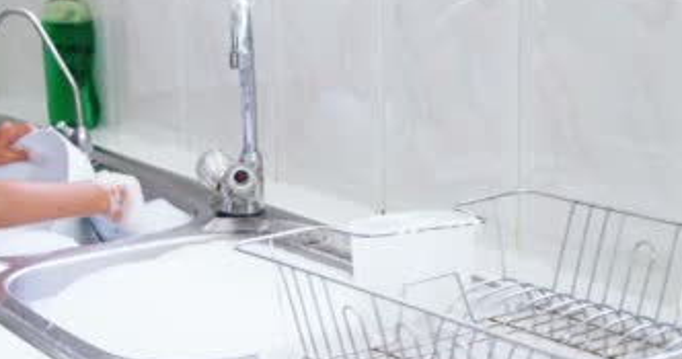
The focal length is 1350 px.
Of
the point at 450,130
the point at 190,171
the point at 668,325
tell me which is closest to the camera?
the point at 668,325

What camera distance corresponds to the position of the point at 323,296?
1318mm

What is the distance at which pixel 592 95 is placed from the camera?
1.28m

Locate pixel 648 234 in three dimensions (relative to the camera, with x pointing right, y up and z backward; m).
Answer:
(0.28, -0.05, -1.24)

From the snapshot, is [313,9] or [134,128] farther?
[134,128]

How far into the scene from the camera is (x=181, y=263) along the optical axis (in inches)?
60.8

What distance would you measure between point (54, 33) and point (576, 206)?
1.11 m

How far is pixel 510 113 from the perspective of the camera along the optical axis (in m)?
1.37

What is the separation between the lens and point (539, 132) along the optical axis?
1345 millimetres

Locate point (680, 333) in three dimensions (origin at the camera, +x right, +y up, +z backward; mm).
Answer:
(280, -127, -1120)

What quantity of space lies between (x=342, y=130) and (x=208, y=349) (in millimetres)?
418

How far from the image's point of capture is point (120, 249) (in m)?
1.53

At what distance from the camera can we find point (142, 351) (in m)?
1.32

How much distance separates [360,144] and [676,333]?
56 centimetres

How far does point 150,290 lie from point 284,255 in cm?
15

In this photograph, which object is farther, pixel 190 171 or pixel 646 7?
pixel 190 171

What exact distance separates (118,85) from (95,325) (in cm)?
78

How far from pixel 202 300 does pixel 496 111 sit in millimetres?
371

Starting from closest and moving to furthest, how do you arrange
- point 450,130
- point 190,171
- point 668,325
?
1. point 668,325
2. point 450,130
3. point 190,171

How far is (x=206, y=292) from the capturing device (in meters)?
1.47

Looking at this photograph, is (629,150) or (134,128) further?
(134,128)

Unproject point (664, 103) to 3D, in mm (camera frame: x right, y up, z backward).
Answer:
(287, 67, -1213)

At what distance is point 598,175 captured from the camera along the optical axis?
50.8 inches
